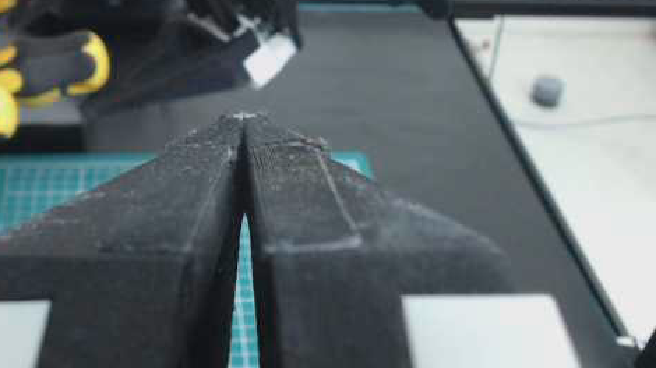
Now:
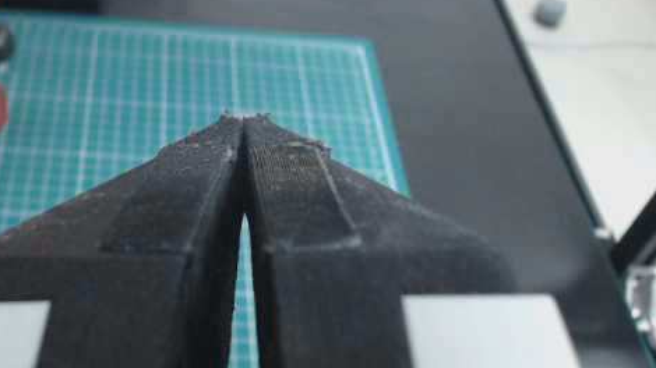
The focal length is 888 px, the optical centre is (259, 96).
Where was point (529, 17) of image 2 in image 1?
[528, 99]
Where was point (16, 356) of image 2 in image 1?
on the gripper
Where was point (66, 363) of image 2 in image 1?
on the gripper
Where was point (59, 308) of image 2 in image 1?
on the gripper
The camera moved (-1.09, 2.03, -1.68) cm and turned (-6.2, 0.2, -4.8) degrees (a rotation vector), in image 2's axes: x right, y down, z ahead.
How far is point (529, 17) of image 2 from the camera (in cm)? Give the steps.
Match in image 1: (528, 99)
Lens distortion: small
With the camera's turn undone = (528, 99) rotated by (6.2, -0.2, 4.8) degrees = (529, 25)
Shift in y = 25 - 17 = 8 px, too small to triangulate
Estimated depth ≈ 208.9 cm
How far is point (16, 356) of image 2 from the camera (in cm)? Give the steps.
Match in image 1: it moves with the camera, so can't triangulate
Estimated depth ≈ 6.5 cm
